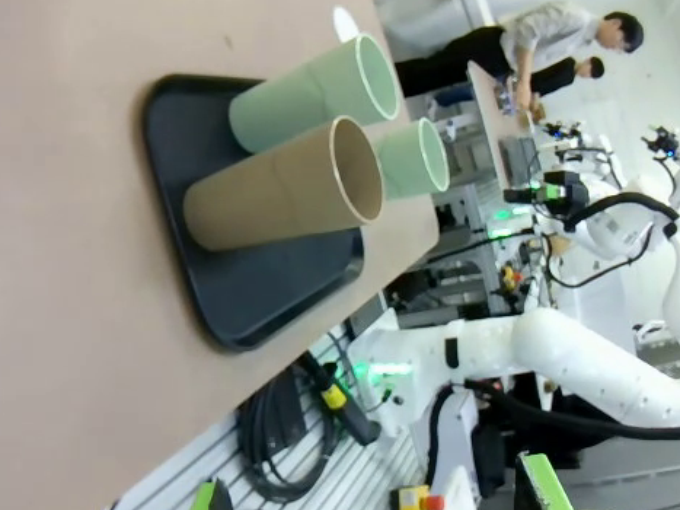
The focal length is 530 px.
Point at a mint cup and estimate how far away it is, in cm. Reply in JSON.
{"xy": [350, 82], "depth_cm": 44.8}
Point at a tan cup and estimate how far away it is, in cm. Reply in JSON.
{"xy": [316, 184], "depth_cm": 37.4}
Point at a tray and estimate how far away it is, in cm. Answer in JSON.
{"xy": [249, 293], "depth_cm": 50.7}
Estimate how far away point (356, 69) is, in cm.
44.2
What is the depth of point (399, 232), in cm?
88.8
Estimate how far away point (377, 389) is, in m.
0.958
